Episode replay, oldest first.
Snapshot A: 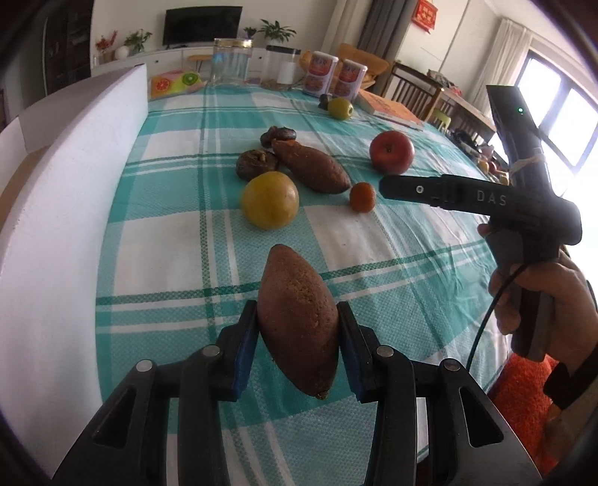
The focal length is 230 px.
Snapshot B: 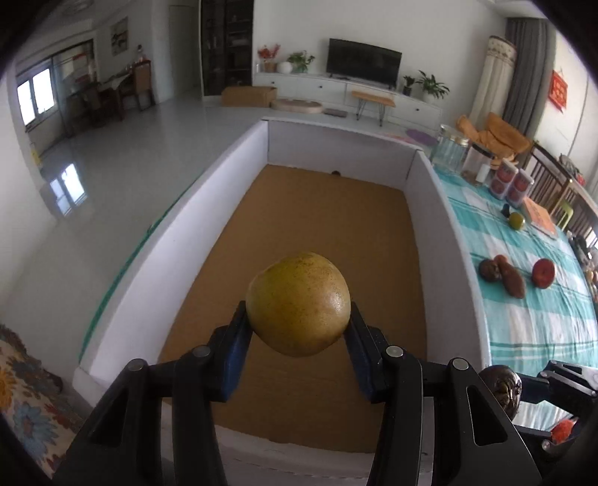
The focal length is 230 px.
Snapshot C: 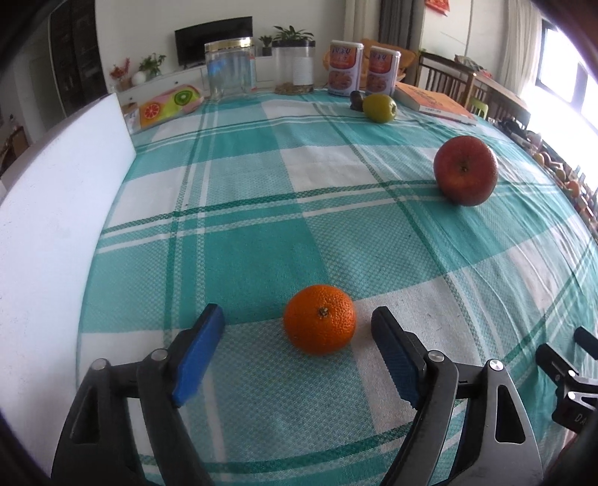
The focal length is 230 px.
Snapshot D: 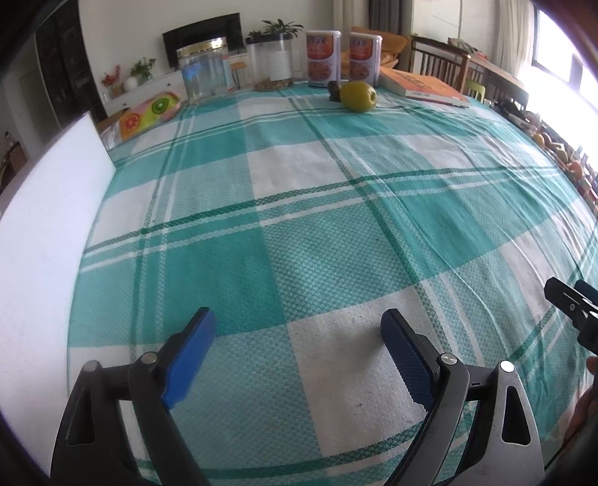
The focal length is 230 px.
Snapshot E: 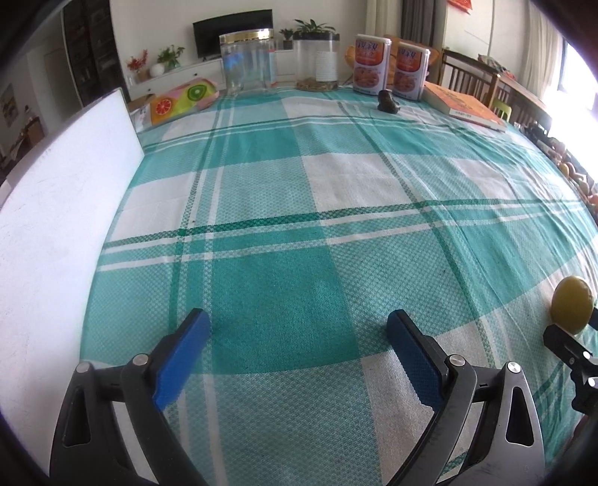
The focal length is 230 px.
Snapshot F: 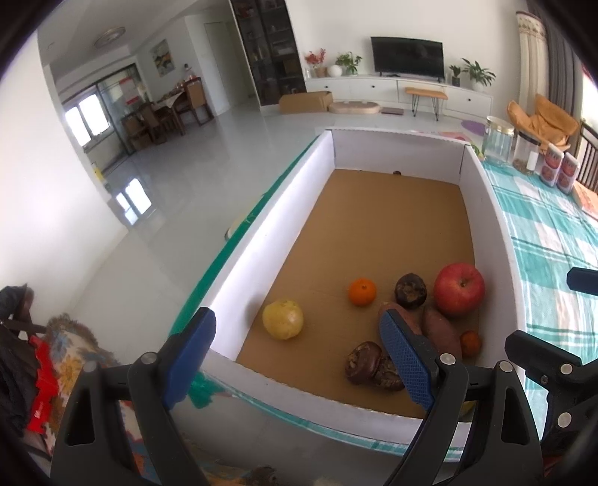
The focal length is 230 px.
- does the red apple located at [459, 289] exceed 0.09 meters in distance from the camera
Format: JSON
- {"answer": true}
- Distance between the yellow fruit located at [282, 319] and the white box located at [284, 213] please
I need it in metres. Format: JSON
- {"answer_m": 0.140}
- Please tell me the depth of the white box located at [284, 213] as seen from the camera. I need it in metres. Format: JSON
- {"answer_m": 0.310}
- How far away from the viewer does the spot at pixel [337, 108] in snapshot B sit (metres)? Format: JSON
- {"answer_m": 2.384}
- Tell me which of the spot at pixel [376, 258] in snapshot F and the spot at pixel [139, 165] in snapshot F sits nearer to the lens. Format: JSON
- {"answer": "spot at pixel [376, 258] in snapshot F"}
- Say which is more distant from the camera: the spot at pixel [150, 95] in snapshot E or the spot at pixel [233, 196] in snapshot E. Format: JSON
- {"answer": "spot at pixel [150, 95] in snapshot E"}
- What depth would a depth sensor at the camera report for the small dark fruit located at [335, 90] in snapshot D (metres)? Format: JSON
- {"answer_m": 0.282}
